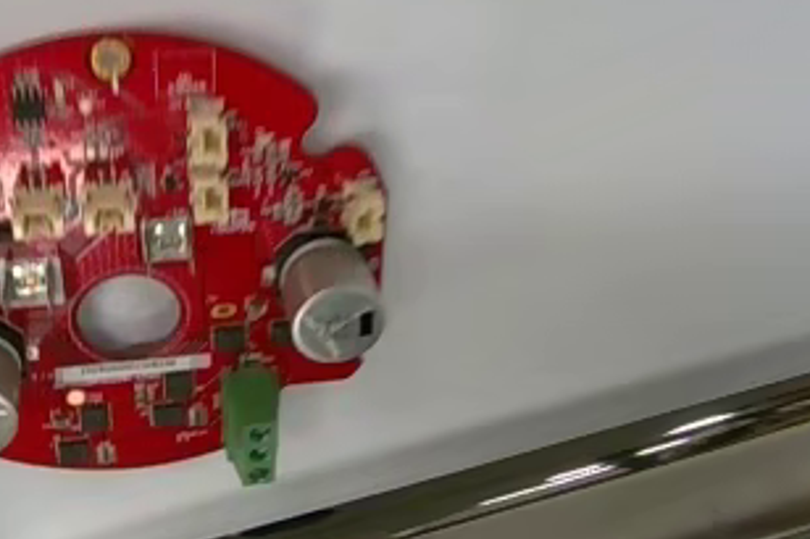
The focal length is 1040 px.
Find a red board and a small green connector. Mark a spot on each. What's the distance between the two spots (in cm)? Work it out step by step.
Red board: at (46, 140), depth ≈ 16.3 cm
Small green connector: at (248, 403), depth ≈ 18.8 cm
Offset in the image plane ≈ 5.7 cm
Depth offset = 18.8 − 16.3 = 2.5 cm
Distance = √(offset in the image plane² + depth offset²) = √(5.7² + 2.5²) = 6.2 cm
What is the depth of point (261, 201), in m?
0.175
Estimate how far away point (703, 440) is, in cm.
21.8
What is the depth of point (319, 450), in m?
0.210
